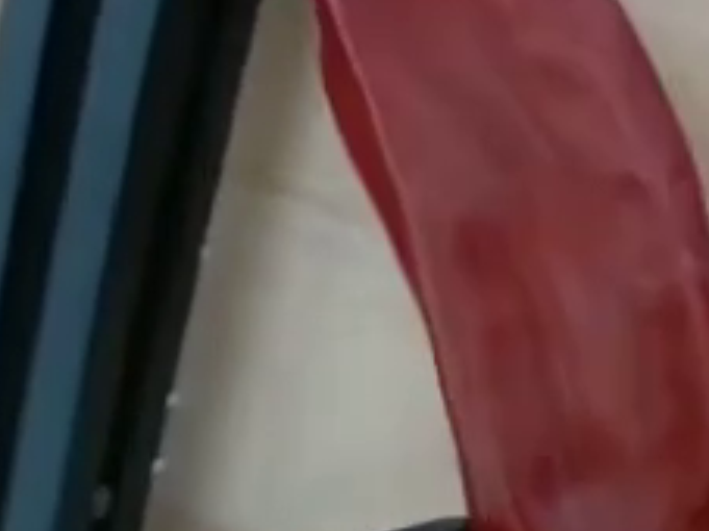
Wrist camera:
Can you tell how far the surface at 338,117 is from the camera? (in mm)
107 mm.

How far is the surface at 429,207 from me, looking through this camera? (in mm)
100 mm.

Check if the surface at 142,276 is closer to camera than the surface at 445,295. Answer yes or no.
No.

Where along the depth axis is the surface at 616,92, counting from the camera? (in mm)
95 mm.

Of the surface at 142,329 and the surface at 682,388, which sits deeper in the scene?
The surface at 142,329.

